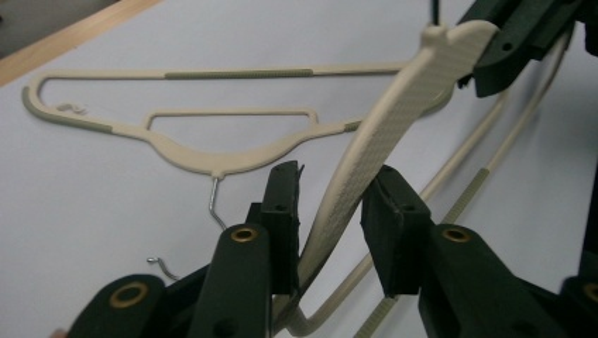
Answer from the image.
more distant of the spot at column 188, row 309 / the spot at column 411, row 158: the spot at column 411, row 158
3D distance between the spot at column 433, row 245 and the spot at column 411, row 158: 18.4 centimetres
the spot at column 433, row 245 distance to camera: 6.9 centimetres
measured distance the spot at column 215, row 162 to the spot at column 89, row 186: 9.8 centimetres
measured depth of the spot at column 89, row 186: 23.5 centimetres
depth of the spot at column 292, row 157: 24.7 centimetres
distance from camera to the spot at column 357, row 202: 8.9 centimetres
